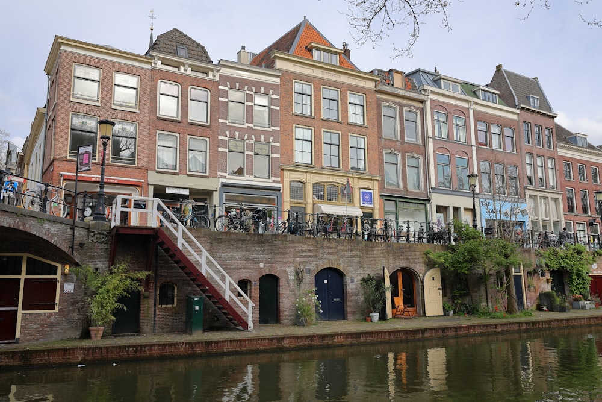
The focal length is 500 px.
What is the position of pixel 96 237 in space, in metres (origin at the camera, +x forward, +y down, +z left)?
(15.88, 1.15, 6.53)

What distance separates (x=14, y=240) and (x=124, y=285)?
3512 mm

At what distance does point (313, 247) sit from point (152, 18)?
16886 mm

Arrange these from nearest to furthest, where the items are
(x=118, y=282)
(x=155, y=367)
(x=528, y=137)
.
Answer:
(x=155, y=367)
(x=118, y=282)
(x=528, y=137)

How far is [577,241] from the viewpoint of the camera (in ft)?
102

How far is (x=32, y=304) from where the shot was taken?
1491cm

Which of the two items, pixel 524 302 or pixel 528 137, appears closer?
pixel 524 302

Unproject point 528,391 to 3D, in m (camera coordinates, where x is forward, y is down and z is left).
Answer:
(9.98, 3.82, -4.58)

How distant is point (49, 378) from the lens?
438 inches

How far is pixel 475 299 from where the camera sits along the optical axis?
24.0 metres

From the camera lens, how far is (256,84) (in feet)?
84.4

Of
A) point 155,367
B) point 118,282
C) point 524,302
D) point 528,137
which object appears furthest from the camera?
point 528,137

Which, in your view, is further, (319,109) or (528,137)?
(528,137)

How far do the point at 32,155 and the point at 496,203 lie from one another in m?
28.7

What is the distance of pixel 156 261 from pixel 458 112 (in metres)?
23.4

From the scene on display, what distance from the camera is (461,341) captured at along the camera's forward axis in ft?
55.7

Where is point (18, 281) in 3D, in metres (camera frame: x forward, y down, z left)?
(15.02, 2.42, 8.52)

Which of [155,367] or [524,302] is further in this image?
[524,302]

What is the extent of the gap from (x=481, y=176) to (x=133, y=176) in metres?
22.2

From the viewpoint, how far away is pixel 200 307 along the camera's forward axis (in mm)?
16219

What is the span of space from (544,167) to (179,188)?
89.1ft

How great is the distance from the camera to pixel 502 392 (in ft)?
32.5

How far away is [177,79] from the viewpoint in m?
23.8
